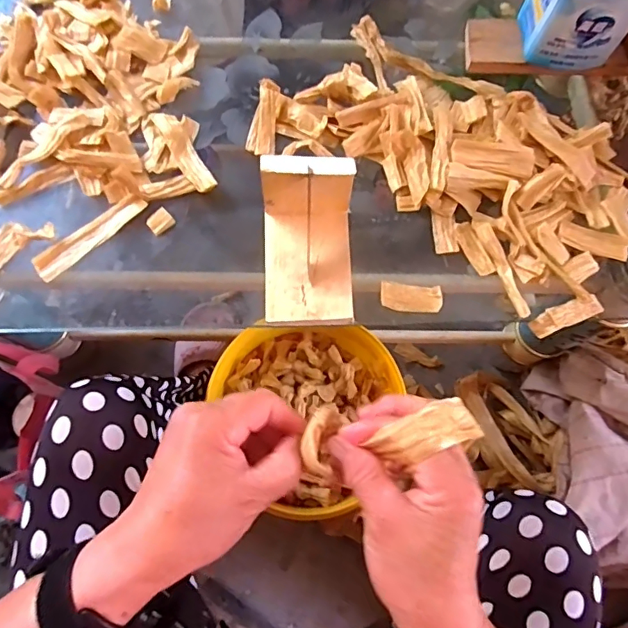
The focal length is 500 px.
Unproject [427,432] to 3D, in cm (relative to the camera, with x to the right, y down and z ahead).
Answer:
(6.2, 6.4, 27.8)

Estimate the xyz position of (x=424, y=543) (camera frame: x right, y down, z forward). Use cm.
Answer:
(5.6, 11.7, 26.2)

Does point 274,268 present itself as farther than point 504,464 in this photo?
No

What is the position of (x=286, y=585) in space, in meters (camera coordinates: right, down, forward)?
(-0.044, 0.431, 0.811)

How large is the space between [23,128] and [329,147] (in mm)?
307

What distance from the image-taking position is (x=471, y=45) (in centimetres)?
52.9

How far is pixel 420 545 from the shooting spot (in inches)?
10.33

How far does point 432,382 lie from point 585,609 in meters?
0.528

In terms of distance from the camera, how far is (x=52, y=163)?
47.2cm

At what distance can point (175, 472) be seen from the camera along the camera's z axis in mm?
265

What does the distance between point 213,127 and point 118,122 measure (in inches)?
3.66

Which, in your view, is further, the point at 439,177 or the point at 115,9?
the point at 115,9

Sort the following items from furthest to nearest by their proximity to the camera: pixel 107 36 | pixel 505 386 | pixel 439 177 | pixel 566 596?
pixel 505 386 > pixel 107 36 > pixel 439 177 > pixel 566 596

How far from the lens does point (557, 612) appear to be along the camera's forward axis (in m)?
0.373

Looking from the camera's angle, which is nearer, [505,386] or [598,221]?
[598,221]

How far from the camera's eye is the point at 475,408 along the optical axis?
83.6 cm

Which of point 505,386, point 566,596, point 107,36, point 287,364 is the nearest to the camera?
point 566,596

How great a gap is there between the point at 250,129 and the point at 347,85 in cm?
10.8

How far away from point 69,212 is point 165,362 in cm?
44.5

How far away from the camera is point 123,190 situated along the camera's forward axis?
18.32 inches

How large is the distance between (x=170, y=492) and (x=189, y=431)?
3.2 cm

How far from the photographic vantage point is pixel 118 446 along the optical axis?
0.395 metres

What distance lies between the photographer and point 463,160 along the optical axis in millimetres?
476
